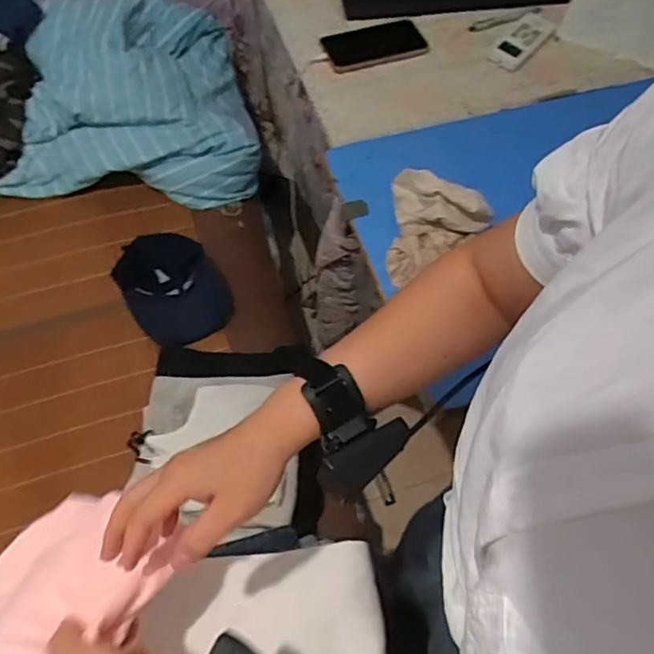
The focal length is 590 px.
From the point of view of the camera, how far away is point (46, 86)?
44.57 inches

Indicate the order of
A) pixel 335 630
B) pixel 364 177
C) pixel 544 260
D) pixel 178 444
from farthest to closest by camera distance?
1. pixel 178 444
2. pixel 364 177
3. pixel 335 630
4. pixel 544 260

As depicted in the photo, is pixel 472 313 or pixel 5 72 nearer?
pixel 472 313

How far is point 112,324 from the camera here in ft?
3.497

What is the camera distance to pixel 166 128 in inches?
45.27

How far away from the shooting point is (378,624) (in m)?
0.511

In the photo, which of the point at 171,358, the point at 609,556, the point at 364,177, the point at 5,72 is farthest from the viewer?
the point at 5,72

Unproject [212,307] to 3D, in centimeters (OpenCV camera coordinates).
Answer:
(-21.2, -3.7, 109.7)

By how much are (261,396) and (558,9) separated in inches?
32.05

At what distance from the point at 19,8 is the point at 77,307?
61.1 centimetres

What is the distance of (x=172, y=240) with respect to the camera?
1109 millimetres

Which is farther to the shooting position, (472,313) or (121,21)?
(121,21)

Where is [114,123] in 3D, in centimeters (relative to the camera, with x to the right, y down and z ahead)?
(-40.7, -39.0, 114.3)

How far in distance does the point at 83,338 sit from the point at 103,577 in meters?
0.726

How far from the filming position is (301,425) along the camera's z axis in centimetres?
40.2

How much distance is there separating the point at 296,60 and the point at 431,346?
2.396 ft

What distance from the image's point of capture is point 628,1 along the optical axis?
0.999 meters

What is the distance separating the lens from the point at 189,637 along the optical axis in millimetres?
502

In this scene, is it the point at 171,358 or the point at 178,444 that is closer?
the point at 178,444

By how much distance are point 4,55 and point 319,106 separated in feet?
2.150

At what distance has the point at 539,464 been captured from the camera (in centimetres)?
25.7

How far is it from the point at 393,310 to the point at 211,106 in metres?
0.990

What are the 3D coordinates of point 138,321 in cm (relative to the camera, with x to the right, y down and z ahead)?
(-33.5, -1.0, 105.8)
